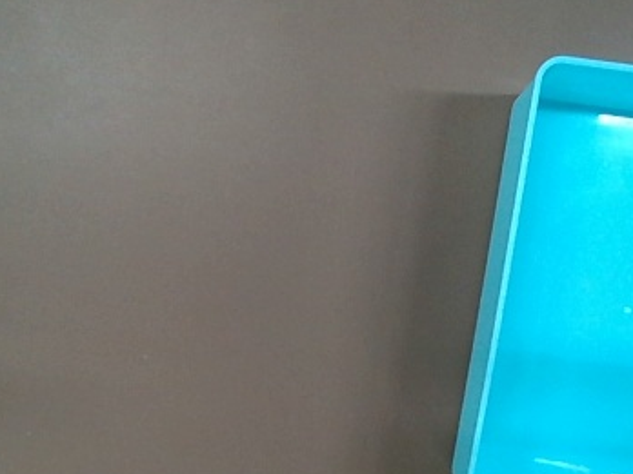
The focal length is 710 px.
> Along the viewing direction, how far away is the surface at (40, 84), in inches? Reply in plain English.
The surface at (40, 84) appears at a camera distance of 21.2 in.
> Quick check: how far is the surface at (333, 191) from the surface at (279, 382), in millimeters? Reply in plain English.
The Euclidean distance from the surface at (333, 191) to the surface at (279, 382) measures 155 mm.
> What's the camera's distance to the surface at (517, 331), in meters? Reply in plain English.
In this image, the depth of the surface at (517, 331) is roughly 0.536 m.
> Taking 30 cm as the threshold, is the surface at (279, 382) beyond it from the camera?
yep
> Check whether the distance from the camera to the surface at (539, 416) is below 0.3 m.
nope
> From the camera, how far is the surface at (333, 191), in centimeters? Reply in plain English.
The surface at (333, 191) lies at roughly 53.5 cm from the camera.
